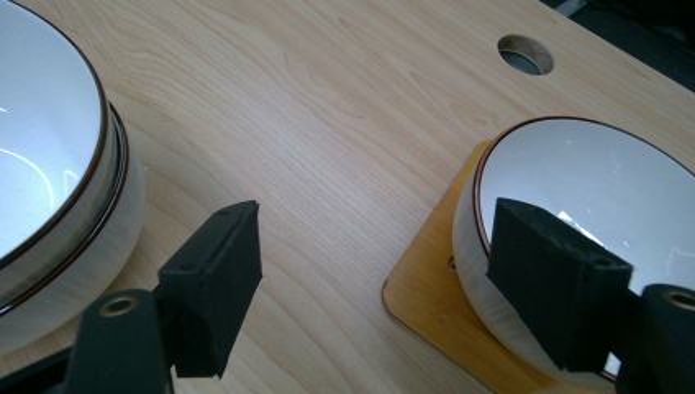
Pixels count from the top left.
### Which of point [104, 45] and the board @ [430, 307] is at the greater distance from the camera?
point [104, 45]

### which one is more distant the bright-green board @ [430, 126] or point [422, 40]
no bright-green board visible

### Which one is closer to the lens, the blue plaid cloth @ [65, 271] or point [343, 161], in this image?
not visible

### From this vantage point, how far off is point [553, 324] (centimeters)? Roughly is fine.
8

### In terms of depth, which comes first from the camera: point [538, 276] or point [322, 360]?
point [538, 276]

